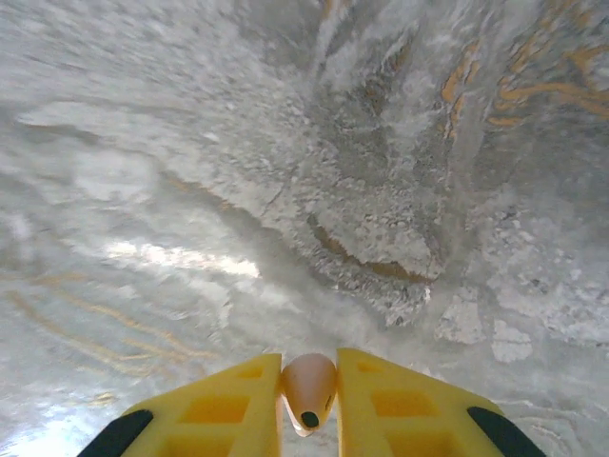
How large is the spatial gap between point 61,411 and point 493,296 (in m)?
0.163

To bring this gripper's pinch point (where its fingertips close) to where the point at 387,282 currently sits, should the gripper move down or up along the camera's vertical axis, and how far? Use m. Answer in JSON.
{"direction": "up", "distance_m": 0.020}

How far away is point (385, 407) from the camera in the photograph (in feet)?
0.234

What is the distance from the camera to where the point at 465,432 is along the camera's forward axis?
0.056 meters

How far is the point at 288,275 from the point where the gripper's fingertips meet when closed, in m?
0.028

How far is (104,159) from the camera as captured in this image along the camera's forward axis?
0.100 m

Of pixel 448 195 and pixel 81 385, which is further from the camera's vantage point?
pixel 81 385

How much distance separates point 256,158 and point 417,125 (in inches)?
1.60

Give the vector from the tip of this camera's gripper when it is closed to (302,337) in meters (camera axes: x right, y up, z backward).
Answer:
(-0.002, 0.001, -0.025)

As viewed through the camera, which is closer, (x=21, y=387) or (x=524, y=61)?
(x=524, y=61)

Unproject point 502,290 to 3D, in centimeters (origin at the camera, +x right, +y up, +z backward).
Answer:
(5.6, -1.8, -10.5)

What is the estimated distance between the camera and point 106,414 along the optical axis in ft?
0.467

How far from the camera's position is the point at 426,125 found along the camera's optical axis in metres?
0.089

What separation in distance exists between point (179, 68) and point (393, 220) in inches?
2.59

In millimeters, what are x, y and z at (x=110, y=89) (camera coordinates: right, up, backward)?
(-49, 35, -92)

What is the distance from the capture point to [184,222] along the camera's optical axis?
0.105m

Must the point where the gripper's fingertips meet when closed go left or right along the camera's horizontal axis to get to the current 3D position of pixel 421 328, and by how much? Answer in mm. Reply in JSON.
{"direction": "right", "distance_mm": 34}

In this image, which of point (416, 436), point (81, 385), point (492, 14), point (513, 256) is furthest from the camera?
point (81, 385)

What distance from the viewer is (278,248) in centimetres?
10.6

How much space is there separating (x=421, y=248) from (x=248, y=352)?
6.5 cm

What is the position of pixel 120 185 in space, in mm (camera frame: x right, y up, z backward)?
(-51, 12, -103)

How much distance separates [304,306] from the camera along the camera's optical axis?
0.370 ft

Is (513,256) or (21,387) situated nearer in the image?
(513,256)

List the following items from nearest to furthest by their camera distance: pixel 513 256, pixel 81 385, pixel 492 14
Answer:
1. pixel 492 14
2. pixel 513 256
3. pixel 81 385

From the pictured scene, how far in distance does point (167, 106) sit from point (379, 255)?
0.223 feet

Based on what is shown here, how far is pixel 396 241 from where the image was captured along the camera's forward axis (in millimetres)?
102

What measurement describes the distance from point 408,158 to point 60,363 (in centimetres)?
13.8
